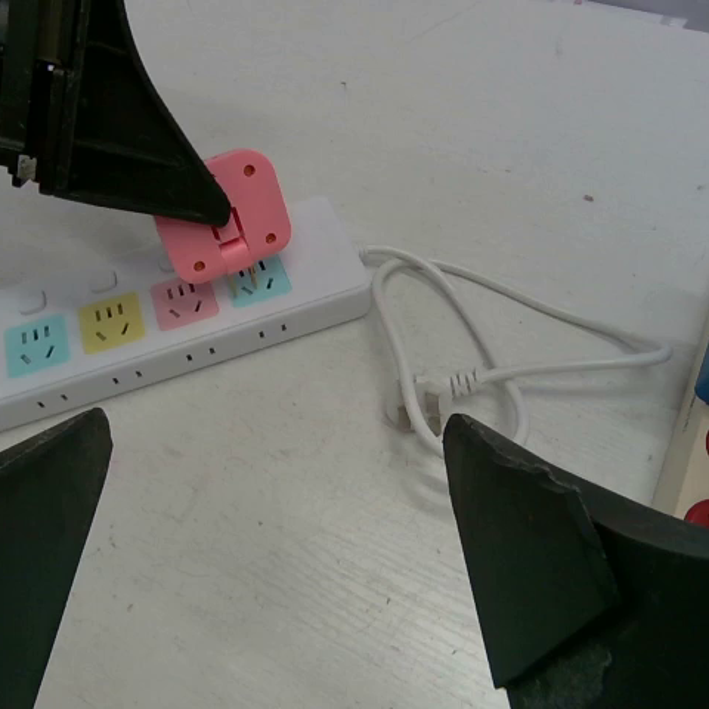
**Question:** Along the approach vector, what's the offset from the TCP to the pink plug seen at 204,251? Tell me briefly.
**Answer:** Still 146 mm.

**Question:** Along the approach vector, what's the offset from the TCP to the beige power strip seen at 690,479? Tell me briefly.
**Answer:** Still 41 mm.

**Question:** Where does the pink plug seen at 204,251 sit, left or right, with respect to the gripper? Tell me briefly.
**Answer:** Going by the photo, left.

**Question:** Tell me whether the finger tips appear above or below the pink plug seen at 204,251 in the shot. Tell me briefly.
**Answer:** In the shot, the finger tips are below the pink plug seen at 204,251.

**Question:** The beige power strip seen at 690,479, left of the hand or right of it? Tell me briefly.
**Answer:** Right, no doubt.

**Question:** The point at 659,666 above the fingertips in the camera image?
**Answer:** No.

